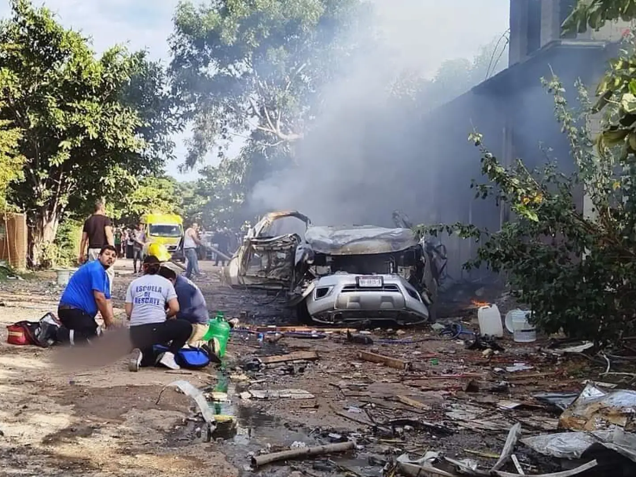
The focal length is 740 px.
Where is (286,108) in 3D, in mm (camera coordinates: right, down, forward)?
(-1208, -5011, 28604)

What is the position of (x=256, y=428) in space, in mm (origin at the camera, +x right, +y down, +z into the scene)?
(-426, 1317, 5155)

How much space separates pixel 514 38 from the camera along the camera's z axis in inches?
684

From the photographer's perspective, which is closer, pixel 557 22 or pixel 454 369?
pixel 454 369

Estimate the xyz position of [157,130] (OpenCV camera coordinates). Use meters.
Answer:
(-4.69, -3.14, 21.55)

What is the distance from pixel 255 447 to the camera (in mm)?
4671

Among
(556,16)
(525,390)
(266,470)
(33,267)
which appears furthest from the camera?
(33,267)

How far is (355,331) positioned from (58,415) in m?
5.88

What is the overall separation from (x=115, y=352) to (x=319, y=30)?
22.7m

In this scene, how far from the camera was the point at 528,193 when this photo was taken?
8398mm

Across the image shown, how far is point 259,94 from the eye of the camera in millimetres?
29014

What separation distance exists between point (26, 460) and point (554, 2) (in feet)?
45.5

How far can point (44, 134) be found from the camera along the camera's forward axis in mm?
19465

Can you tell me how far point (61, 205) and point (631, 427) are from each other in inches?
758

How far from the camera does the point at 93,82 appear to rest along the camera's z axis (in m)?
19.0

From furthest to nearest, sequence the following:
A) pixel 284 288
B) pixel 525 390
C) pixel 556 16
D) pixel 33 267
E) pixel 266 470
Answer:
pixel 33 267 → pixel 556 16 → pixel 284 288 → pixel 525 390 → pixel 266 470

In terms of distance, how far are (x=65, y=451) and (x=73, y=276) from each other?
11.8ft

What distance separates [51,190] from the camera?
2072cm

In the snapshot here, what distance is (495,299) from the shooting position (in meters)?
13.4

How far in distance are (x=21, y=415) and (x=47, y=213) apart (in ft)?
55.8

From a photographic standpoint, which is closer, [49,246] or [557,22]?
[557,22]

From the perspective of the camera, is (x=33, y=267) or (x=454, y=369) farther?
(x=33, y=267)

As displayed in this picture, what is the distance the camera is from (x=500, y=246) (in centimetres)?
841
